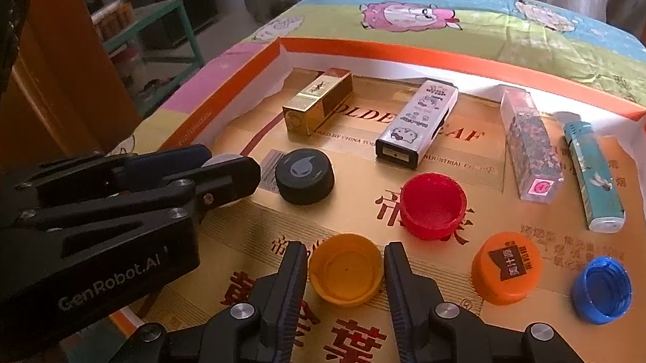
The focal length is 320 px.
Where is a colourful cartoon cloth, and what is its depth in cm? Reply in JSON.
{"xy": [468, 21], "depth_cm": 31.1}
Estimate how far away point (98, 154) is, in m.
0.130
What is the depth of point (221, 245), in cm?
14.8
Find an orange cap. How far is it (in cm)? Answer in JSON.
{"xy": [507, 267], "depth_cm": 11.0}
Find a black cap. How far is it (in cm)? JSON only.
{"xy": [303, 173], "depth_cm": 15.5}
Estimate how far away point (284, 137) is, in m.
0.194
